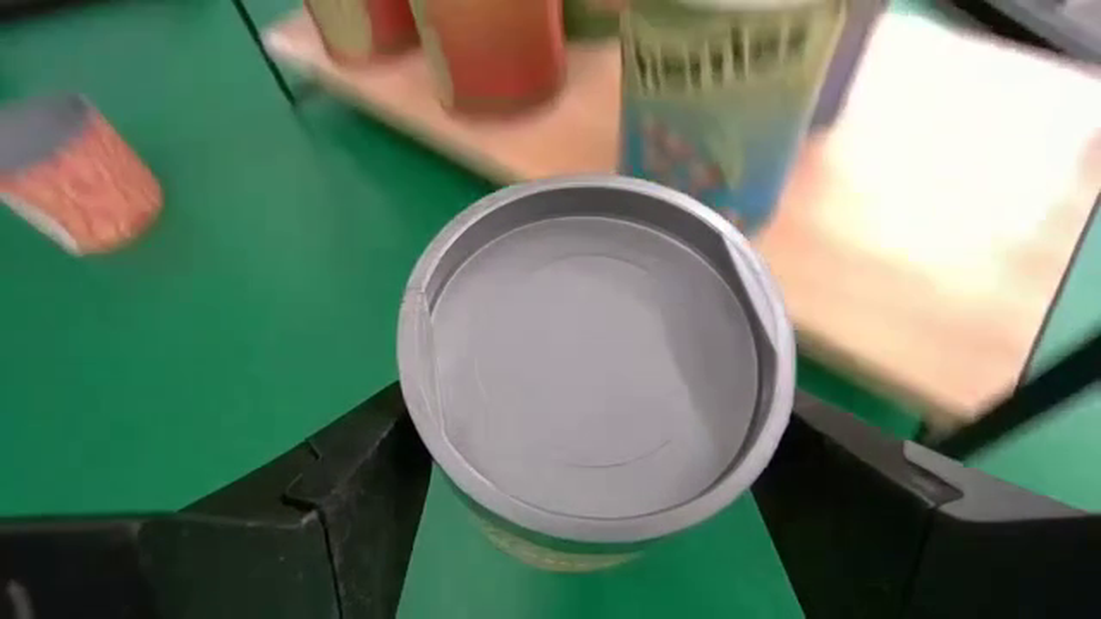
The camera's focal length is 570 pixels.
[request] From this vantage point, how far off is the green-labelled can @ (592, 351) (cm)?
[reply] 9.4
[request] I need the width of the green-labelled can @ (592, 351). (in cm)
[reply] 6.1
